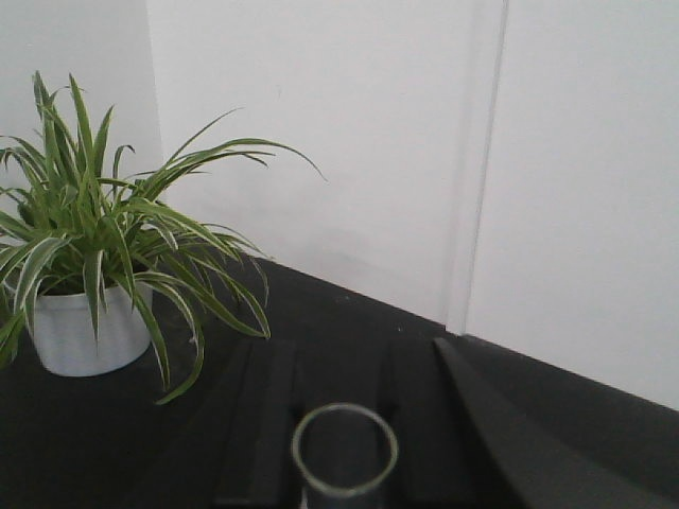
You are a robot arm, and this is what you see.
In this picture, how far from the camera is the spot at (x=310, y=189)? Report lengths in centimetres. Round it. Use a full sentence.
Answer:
The camera is separated from the spot at (x=310, y=189) by 92 centimetres.
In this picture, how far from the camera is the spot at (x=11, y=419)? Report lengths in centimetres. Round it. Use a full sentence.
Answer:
The camera is separated from the spot at (x=11, y=419) by 60 centimetres.
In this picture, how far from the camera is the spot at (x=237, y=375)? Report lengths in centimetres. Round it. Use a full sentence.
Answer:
The camera is separated from the spot at (x=237, y=375) by 11 centimetres.
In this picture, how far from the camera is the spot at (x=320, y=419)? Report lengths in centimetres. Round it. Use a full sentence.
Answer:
The camera is separated from the spot at (x=320, y=419) by 9 centimetres.
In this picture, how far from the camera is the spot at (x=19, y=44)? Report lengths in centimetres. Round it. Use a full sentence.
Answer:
The camera is separated from the spot at (x=19, y=44) by 89 centimetres.
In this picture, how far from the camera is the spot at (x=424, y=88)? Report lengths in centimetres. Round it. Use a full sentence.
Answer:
The camera is separated from the spot at (x=424, y=88) by 74 centimetres.
